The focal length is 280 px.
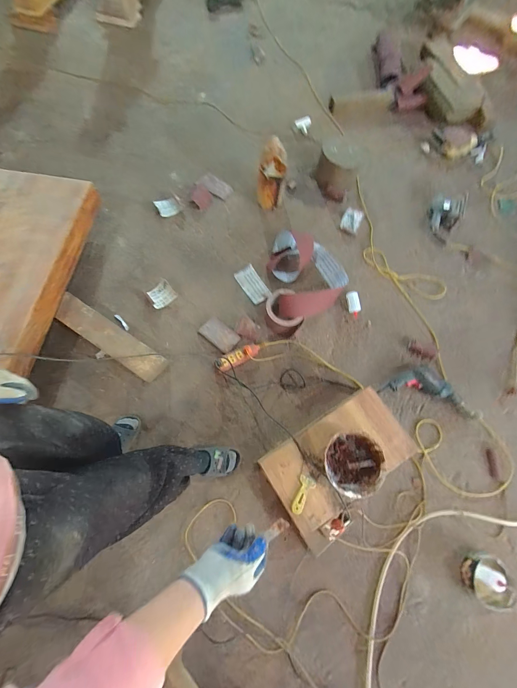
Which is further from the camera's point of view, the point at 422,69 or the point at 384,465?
the point at 422,69

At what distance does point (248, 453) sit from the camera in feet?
3.778

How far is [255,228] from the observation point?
150.5 cm

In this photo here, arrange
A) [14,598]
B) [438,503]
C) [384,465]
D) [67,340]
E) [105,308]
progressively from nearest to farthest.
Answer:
1. [14,598]
2. [384,465]
3. [438,503]
4. [67,340]
5. [105,308]

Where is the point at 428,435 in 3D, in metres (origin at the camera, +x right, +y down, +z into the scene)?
(0.701, 0.382, 1.210)

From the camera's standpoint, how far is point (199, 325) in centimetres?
132.4

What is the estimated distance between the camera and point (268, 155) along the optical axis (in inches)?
52.78

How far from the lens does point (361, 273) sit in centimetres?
144.3

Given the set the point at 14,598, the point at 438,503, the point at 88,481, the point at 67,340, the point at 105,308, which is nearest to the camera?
the point at 14,598

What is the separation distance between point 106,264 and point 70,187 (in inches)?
14.67

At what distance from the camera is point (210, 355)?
50.29 inches

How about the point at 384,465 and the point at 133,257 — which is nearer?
the point at 384,465

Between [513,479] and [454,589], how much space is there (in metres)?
0.470

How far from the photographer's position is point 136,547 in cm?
102.6

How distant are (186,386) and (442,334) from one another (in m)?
1.222

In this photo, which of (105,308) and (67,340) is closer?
(67,340)

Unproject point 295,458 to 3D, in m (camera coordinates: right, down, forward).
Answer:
(0.129, 0.409, 1.024)

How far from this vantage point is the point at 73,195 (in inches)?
51.95

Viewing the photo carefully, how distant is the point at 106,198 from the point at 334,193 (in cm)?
130.7

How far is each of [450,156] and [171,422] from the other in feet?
6.724

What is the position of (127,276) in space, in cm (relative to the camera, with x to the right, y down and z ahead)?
(-66.8, -34.3, 141.4)

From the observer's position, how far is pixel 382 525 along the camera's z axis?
1.082 m

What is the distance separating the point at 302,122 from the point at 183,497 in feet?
6.726
